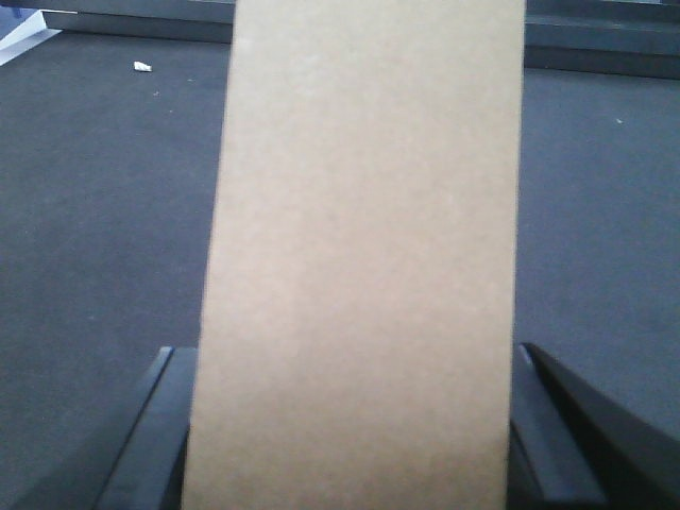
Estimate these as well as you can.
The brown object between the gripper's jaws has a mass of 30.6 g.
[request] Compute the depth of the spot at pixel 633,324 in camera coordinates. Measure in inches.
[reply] 19.6 inches
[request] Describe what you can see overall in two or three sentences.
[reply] A large plain brown cardboard-like object fills the middle of the view, with dark gripper parts on either side of its lower end. Behind it is a dark grey surface with a small white scrap near the upper left. A dark raised edge runs along the top of the view.
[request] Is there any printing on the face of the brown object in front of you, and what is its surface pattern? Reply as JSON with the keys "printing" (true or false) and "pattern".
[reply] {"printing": false, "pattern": "plain"}
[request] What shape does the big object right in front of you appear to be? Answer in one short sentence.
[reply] It looks like a tall rectangle with fairly straight sides.
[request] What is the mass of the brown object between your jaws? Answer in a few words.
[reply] 30.6 g
